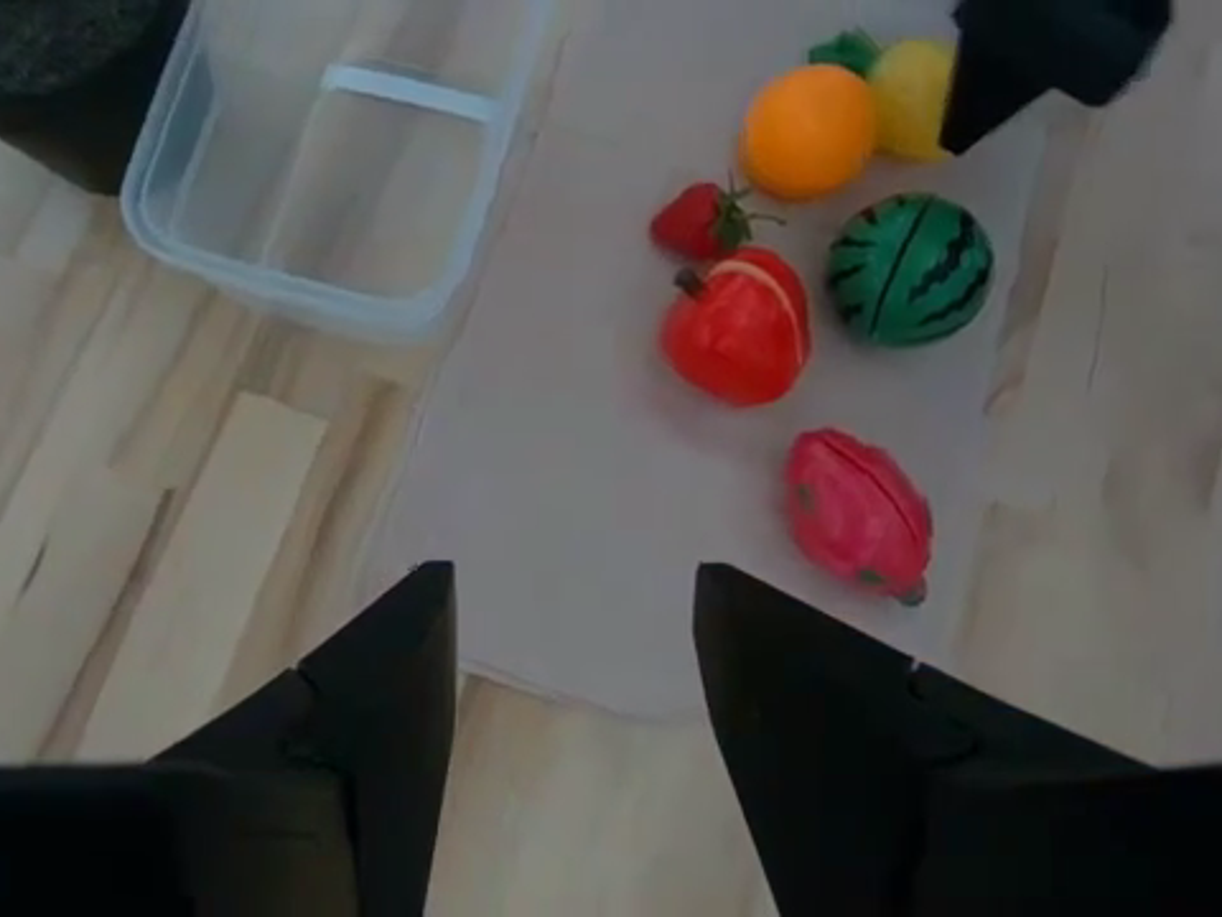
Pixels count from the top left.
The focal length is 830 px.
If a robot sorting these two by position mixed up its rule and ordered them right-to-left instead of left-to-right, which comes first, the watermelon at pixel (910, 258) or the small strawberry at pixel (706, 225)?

the watermelon

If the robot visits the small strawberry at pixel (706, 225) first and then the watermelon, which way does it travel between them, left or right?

right

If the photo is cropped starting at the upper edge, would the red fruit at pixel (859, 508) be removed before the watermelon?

no

